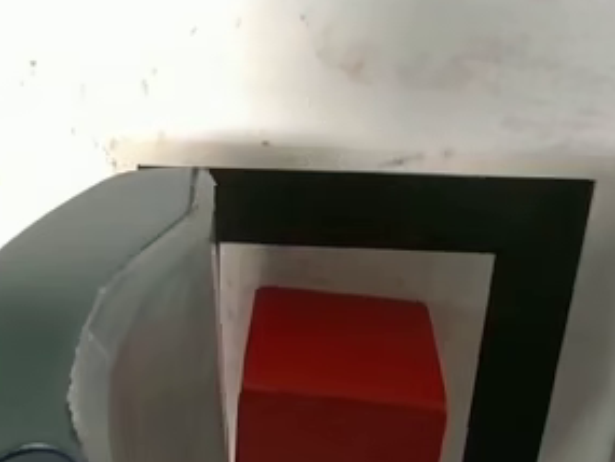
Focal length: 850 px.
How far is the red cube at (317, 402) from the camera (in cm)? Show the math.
Real span ≈ 3.9 cm
Edge pixels: (241, 398), (446, 411)
Span in the image = sqrt((446 - 241)^2 + (411 - 398)^2) = 205 px
Distance = focal length * real span / span in the image = 850 * 3.9 / 205 = 16.2 cm
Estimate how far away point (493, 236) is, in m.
0.185
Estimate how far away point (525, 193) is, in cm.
17.9
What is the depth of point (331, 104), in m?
0.176
